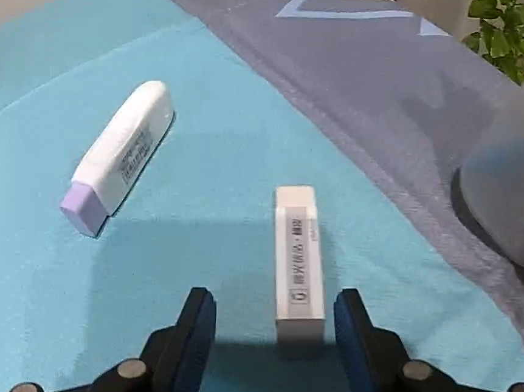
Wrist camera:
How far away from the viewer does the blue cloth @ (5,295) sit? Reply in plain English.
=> It's 123 mm away.
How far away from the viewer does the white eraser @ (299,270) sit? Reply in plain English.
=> It's 124 mm away.
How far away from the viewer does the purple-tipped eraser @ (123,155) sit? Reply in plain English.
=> It's 143 mm away.
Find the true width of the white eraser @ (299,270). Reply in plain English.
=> Somewhere near 16 mm.
